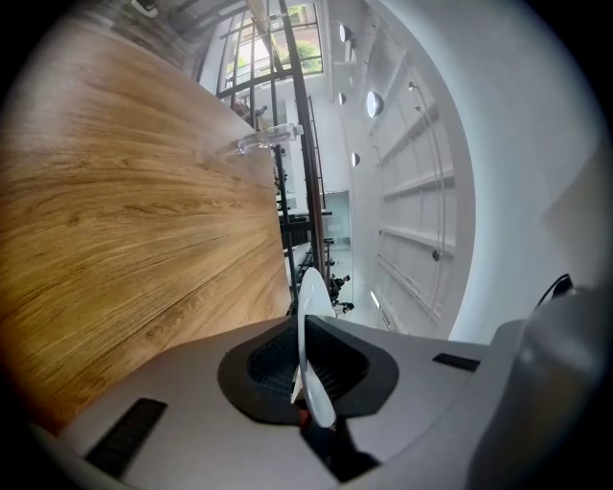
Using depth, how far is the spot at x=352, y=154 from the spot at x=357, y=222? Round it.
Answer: The distance of the spot at x=352, y=154 from the spot at x=357, y=222 is about 8 feet.
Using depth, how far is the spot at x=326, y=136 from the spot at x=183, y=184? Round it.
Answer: The distance of the spot at x=326, y=136 from the spot at x=183, y=184 is about 19 feet.
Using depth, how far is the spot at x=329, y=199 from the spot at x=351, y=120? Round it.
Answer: The distance of the spot at x=329, y=199 from the spot at x=351, y=120 is about 10 feet.
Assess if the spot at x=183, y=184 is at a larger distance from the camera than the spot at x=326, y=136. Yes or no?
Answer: No
